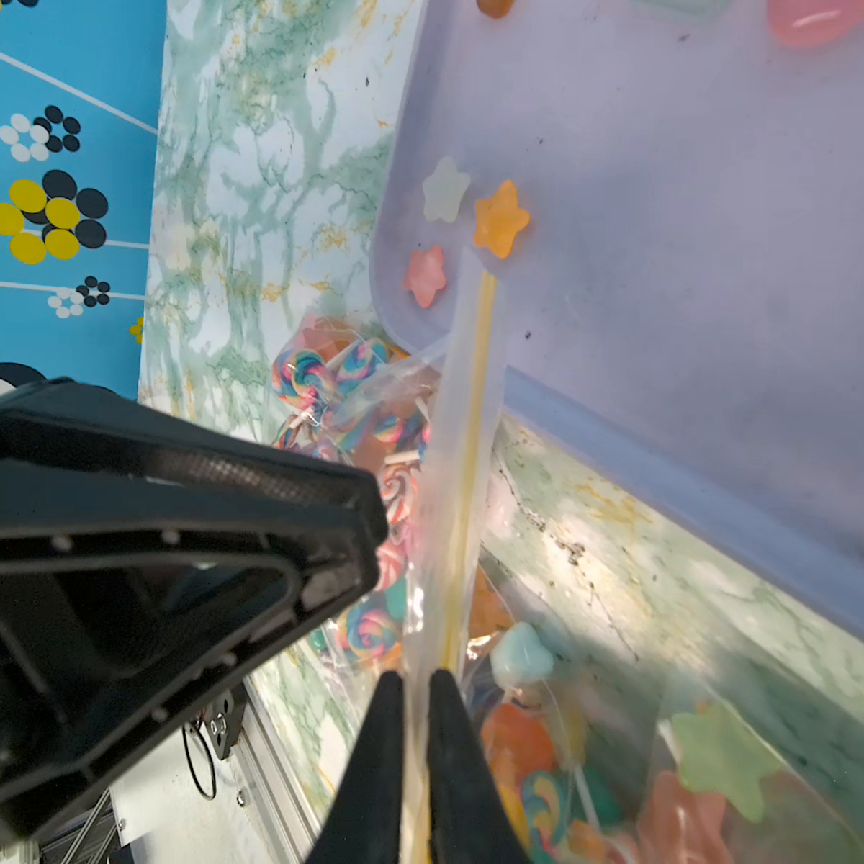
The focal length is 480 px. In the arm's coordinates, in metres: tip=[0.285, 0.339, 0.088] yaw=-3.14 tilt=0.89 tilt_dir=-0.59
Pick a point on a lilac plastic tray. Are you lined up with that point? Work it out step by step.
Lilac plastic tray: at (785, 268)
Spot straight below the gripper: (588, 595)
Offset right in the picture ≈ 0.048 m
Offset up in the picture ≈ 0.084 m
Picture right, in the arm's axes = (cos(yaw), sin(yaw)) = (cos(-3.14), sin(-3.14)) = (-1.000, -0.002)
Picture up, in the arm's axes = (-sin(yaw), cos(yaw)) = (0.002, -1.000)
Move = offset right × picture right + offset up × picture up = 0.048 × (-1.000, -0.002) + 0.084 × (0.002, -1.000) = (-0.048, -0.084) m
Goal = tip + move = (0.285, 0.339) + (-0.048, -0.084) = (0.237, 0.255) m
Length of the move = √((-0.048)² + (-0.084)²) = 0.097 m
Lined up (within 0.02 m)? 0.097 ≥ 0.02, so no
